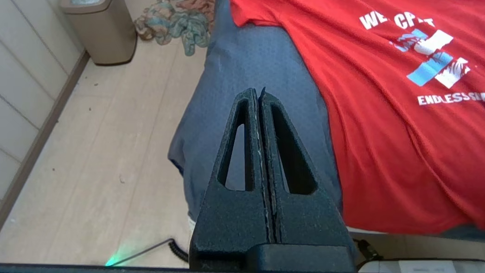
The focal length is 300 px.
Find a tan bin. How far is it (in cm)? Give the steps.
Location: (101, 20)
Edge pixels: (78, 34), (128, 13)
Apparent span = sqrt((128 - 78)^2 + (34 - 13)^2) = 54 px
Actual span: about 22.0 cm
Distance from the camera = focal length * actual span / apparent span = 300 * 22.0 / 54 = 122.2 cm
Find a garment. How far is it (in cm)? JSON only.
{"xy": [404, 25], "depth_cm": 44.9}
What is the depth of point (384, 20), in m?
0.450
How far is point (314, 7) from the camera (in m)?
0.468
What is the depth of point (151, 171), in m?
1.039
